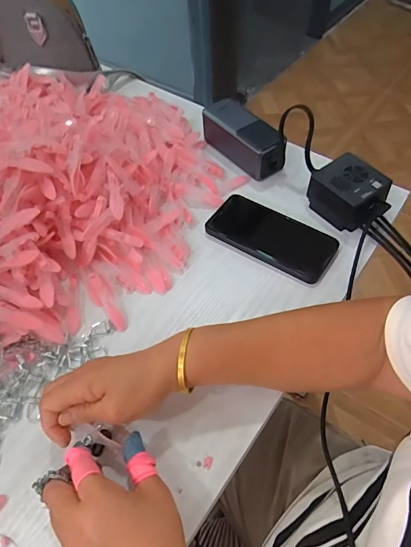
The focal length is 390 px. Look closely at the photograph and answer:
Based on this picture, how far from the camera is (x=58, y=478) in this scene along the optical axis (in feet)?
0.983

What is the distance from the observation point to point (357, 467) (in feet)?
1.420

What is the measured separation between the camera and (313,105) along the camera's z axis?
7.557 ft

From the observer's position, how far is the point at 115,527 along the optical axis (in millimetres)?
265

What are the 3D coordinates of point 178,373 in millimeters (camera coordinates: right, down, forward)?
(-22, 86, 334)

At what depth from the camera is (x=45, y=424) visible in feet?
1.093

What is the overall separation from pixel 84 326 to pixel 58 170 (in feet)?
0.588

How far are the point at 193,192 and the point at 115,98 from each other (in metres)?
0.229

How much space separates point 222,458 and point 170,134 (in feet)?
1.462

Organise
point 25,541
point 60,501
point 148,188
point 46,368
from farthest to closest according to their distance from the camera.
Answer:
point 148,188, point 46,368, point 25,541, point 60,501

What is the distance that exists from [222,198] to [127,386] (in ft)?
1.024

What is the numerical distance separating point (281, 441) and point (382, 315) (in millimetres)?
268

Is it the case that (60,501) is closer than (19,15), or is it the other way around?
(60,501)

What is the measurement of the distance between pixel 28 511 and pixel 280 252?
14.25 inches

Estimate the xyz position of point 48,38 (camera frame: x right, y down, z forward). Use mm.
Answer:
(-231, -348, 651)

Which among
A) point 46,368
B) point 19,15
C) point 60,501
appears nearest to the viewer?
point 60,501

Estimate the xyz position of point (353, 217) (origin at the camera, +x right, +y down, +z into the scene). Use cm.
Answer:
(19.2, -7.0, 50.0)

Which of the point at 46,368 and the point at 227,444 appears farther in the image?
the point at 46,368

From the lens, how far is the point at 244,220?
51.3 centimetres

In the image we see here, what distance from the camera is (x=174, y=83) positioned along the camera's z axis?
2458 mm

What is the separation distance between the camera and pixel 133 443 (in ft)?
1.078

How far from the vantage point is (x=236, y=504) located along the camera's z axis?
1.619ft

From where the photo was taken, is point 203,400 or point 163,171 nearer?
point 203,400
